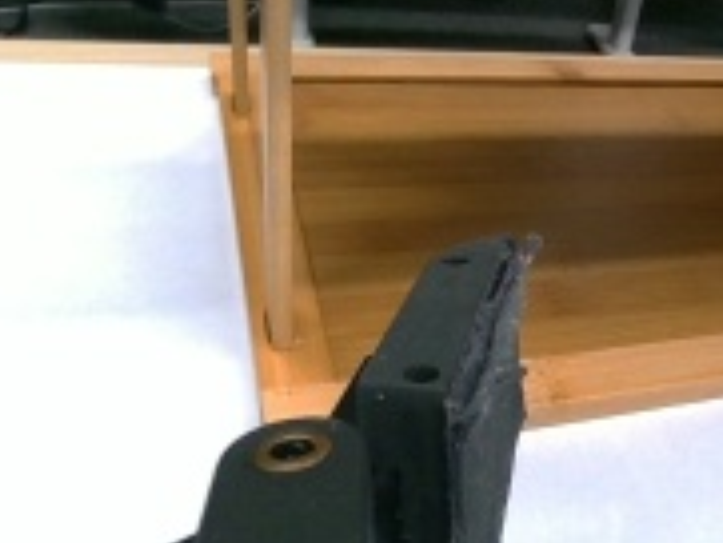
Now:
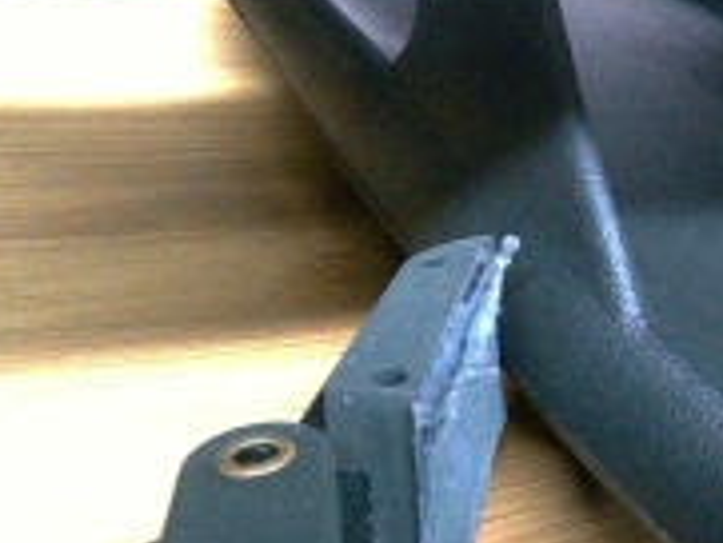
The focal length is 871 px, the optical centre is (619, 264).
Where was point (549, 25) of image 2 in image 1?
out of view
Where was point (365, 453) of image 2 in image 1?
on the gripper
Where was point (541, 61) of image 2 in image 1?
out of view
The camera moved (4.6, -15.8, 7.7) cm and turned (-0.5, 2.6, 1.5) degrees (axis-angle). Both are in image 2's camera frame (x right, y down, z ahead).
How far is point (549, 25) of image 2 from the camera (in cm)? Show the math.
Match in image 1: out of view, so can't triangulate
Depth ≈ 10.6 cm
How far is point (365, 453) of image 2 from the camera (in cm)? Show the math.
Match in image 1: it moves with the camera, so can't triangulate
Depth ≈ 7.0 cm
